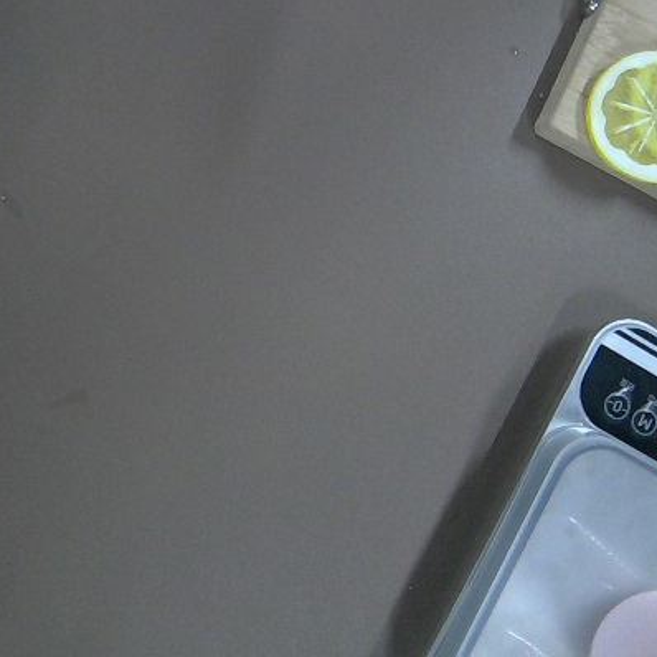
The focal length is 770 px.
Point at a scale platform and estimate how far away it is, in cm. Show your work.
Position in the image: (649, 487)
Endpoints: (604, 329), (604, 618)
Size in the image = 618 - 329 = 289 px
Real size ≈ 12.0 cm
Distance = focal length * real size / size in the image = 770 * 12.0 / 289 = 32.0 cm
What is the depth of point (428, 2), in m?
0.354
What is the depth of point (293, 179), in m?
0.346
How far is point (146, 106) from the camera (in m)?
0.340
